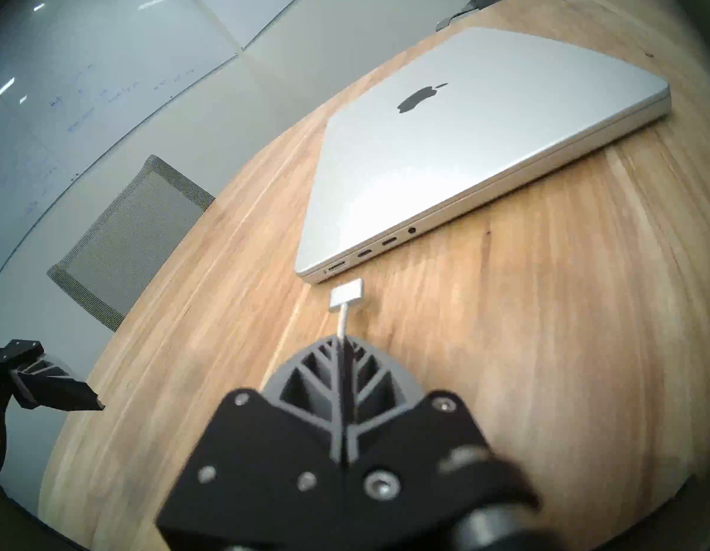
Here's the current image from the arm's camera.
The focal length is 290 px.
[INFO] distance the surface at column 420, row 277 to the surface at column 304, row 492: 10.2cm.
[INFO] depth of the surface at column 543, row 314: 9.2cm.
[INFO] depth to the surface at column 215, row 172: 186.1cm.
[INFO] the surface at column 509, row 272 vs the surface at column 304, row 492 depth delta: 6.1cm.
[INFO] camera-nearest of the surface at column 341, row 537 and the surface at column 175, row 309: The surface at column 341, row 537.
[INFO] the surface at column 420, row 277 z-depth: 13.4cm.
